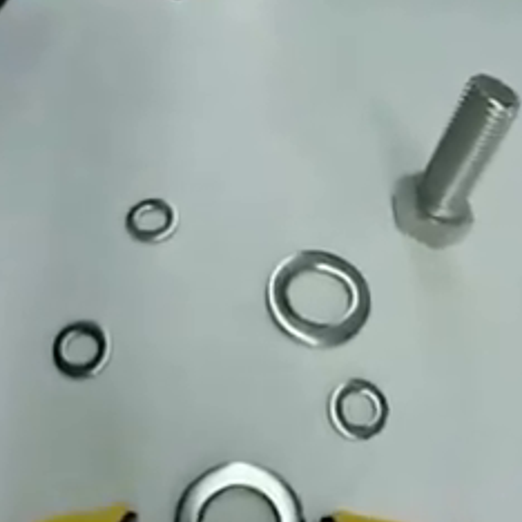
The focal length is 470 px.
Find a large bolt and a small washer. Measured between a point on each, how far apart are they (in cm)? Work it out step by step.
Large bolt: at (431, 199), depth: about 15.6 cm
Small washer: at (308, 333), depth: about 14.9 cm
Difference across the image: about 6.8 cm
Depth difference = 15.6 - 14.9 = 0.7 cm
Distance = sqrt(difference across the image^2 + depth difference^2) = sqrt(6.8^2 + 0.7^2) = 6.8 cm
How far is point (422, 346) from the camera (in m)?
0.149
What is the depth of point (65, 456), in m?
0.131
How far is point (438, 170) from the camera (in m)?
0.147
